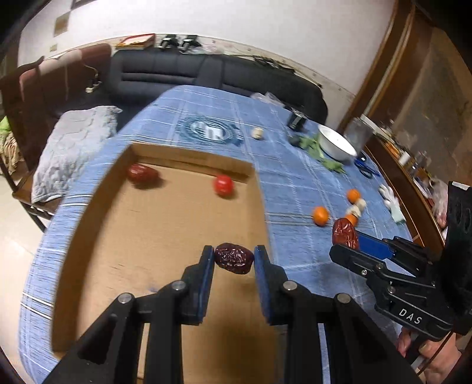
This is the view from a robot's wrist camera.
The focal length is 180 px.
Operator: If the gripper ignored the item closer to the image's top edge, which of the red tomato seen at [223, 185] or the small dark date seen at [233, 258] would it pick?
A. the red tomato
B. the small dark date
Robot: B. the small dark date
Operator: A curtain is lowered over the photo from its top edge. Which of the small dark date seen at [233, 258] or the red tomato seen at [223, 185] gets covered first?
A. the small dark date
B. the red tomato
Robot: B. the red tomato
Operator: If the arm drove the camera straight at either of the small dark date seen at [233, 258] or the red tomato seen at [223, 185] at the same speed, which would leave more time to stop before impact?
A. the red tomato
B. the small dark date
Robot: A. the red tomato
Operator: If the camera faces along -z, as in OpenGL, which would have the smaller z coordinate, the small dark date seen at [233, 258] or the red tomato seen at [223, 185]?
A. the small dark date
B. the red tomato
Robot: B. the red tomato
